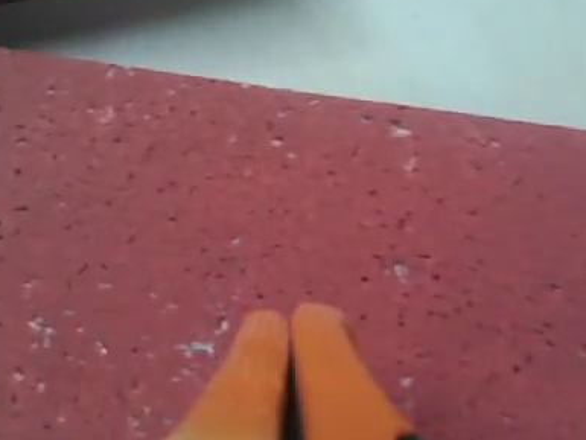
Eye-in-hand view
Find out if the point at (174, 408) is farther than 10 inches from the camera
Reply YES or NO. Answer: NO.
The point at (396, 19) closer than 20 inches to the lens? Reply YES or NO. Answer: YES.
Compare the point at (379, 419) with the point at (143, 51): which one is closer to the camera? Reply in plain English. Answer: Comparing the point at (379, 419) and the point at (143, 51), the smaller distance from the camera belongs to the point at (379, 419).
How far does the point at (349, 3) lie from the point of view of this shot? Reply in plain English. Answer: The z-distance from the camera to the point at (349, 3) is 8.8 inches.
